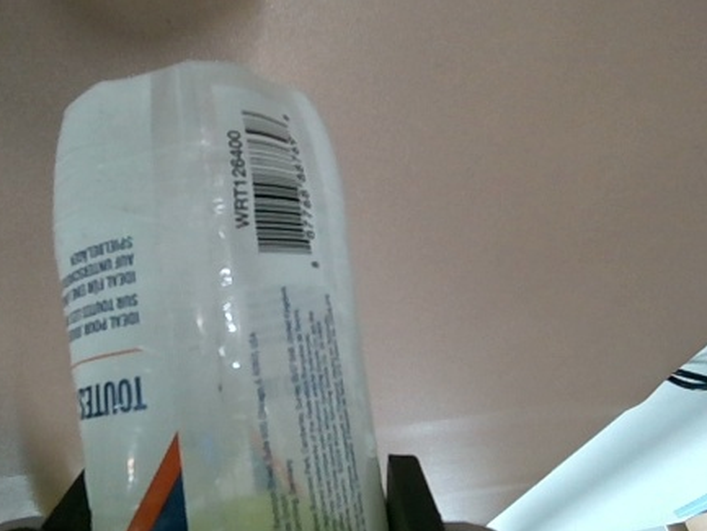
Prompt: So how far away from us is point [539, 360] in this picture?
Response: 0.477 metres.

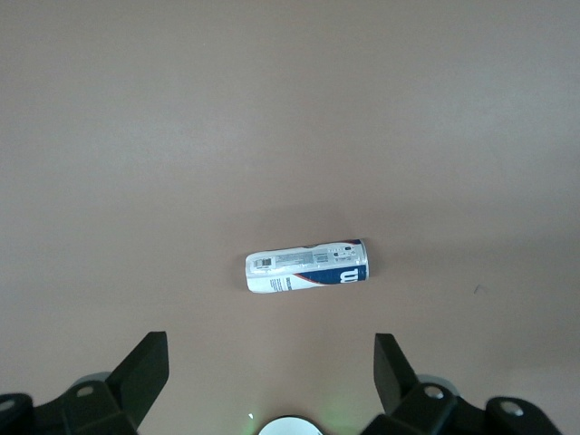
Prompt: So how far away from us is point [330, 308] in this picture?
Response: 0.682 metres.

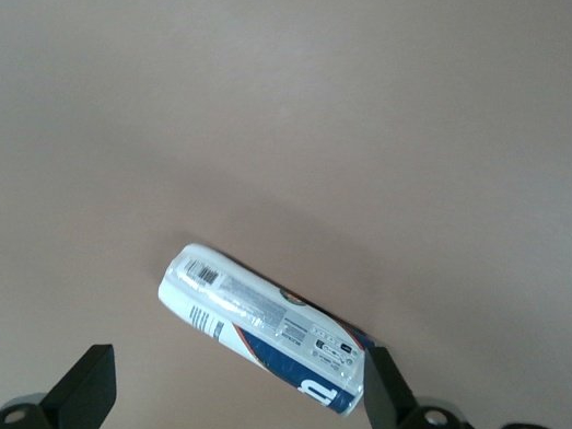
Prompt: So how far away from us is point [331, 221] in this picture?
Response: 0.424 metres.

